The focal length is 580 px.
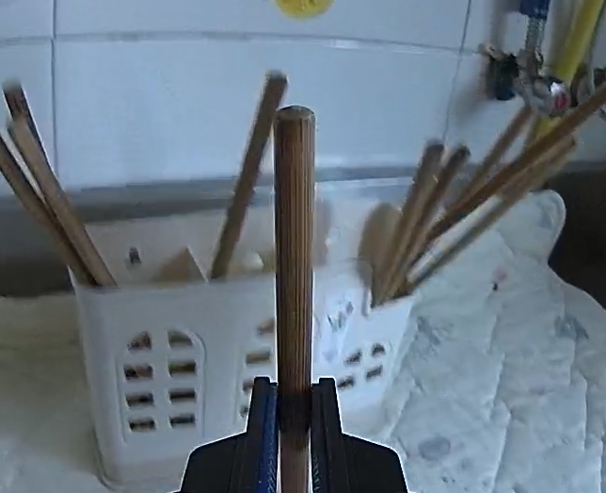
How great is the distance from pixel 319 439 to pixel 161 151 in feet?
1.111

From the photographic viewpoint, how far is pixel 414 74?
1.523 feet

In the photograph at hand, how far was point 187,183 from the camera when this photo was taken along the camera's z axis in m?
0.424

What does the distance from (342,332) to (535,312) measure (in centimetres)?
29.6

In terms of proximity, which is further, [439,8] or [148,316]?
[439,8]

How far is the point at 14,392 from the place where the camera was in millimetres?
353

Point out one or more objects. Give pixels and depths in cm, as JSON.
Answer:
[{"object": "wooden chopstick", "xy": [295, 242], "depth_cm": 11.2}, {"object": "quilted cloth", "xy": [574, 440], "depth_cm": 37.8}, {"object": "white slotted utensil holder", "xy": [180, 375], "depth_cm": 28.1}]

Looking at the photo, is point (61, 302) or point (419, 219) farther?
point (61, 302)

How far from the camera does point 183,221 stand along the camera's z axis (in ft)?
1.022

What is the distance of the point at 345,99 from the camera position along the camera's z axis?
1.477ft

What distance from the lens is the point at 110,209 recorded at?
38.6cm

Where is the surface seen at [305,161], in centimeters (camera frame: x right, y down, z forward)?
(0.0, -1.6, 10.6)

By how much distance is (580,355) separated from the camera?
0.469 metres

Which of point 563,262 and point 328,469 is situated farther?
point 563,262

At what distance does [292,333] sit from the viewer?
0.120 m

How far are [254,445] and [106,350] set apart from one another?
0.606 ft

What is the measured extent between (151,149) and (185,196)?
0.139ft

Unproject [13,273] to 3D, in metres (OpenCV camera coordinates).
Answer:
(-0.202, 0.019, 0.370)
